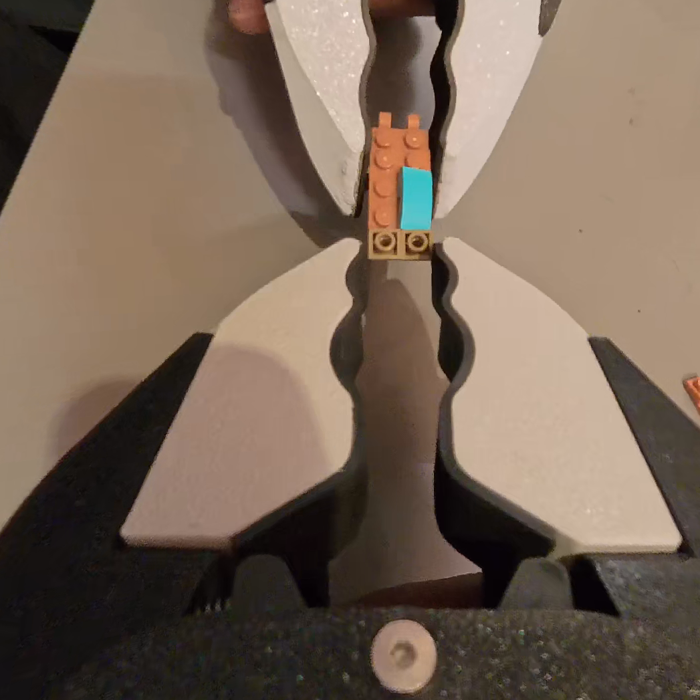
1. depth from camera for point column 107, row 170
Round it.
about 7in
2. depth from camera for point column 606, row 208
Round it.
about 8in
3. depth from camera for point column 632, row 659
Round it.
about 2in
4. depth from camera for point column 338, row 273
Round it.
about 4in
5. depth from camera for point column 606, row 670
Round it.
about 2in
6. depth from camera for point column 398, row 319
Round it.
about 7in
